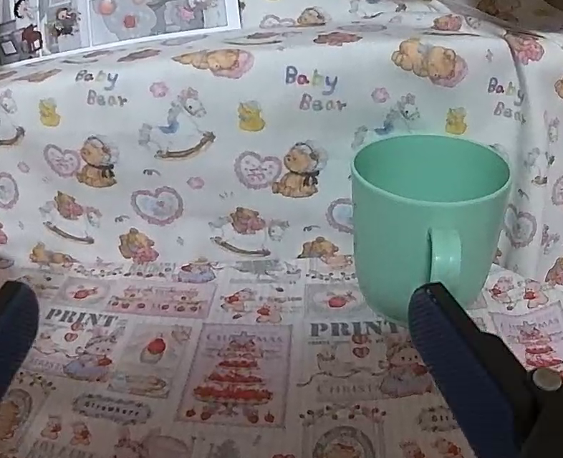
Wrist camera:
Depth reading at the spot at pixel 444,454?
0.174 m
Is the spot at pixel 469,304 less than 0.5 m away from where the picture was taken?
yes
What is the depth value of the spot at pixel 162,270?
0.311 m
what is distance between the spot at pixel 162,270 and the spot at pixel 541,289
0.265 m
